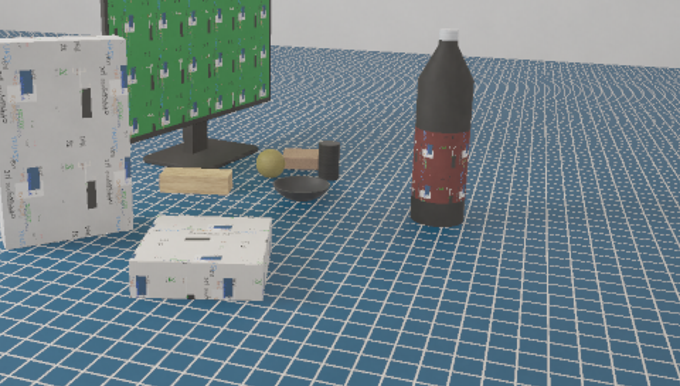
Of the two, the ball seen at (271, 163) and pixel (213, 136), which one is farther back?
Pixel (213, 136)
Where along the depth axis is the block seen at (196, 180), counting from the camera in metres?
~1.26 m
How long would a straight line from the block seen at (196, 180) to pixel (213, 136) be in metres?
~0.44 m
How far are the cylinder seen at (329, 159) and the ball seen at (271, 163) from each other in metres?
~0.11 m
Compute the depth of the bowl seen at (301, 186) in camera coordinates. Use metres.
~1.30 m
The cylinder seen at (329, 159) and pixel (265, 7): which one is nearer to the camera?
The cylinder seen at (329, 159)
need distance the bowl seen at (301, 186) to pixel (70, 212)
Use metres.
~0.43 m
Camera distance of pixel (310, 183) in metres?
~1.30 m
